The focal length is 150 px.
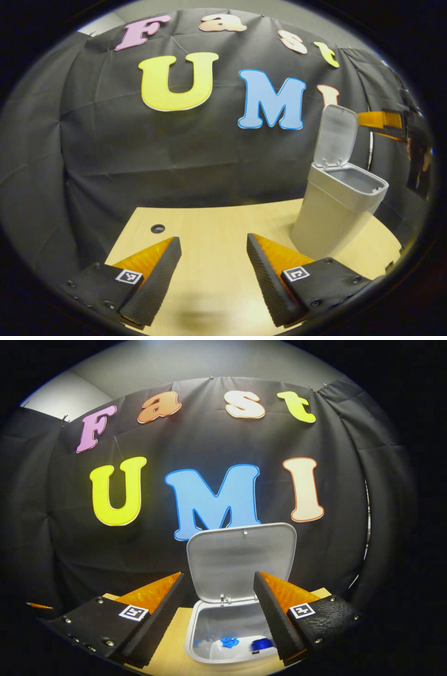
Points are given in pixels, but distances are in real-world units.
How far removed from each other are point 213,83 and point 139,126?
1.253 feet

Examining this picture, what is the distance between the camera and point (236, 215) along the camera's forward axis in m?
0.576

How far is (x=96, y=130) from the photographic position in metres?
0.477

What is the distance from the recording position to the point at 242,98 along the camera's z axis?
0.591 meters

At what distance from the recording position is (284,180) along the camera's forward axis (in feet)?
2.538

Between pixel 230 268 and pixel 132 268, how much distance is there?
0.362 m

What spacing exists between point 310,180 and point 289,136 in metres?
0.413

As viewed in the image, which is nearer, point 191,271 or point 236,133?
point 191,271

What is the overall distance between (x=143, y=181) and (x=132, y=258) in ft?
2.030

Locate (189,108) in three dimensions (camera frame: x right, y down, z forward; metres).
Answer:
(-0.138, -0.280, 0.564)

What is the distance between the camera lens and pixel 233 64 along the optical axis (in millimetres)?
519

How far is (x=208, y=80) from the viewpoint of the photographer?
0.534m

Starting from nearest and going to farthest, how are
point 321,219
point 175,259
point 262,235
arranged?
point 175,259, point 321,219, point 262,235

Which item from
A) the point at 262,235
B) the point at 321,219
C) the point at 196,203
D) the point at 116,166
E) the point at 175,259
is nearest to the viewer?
the point at 175,259

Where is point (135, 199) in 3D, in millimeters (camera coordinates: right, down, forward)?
(-439, 177, 634)

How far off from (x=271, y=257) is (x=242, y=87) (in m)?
0.684

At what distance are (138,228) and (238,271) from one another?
0.399m

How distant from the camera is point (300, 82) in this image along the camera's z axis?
1.940 feet

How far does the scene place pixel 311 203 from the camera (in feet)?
1.139

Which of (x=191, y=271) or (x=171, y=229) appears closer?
(x=191, y=271)

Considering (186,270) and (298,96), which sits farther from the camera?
(298,96)

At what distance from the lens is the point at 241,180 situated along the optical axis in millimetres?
715

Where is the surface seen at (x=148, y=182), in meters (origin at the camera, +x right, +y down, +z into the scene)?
(-0.346, 0.071, 0.626)
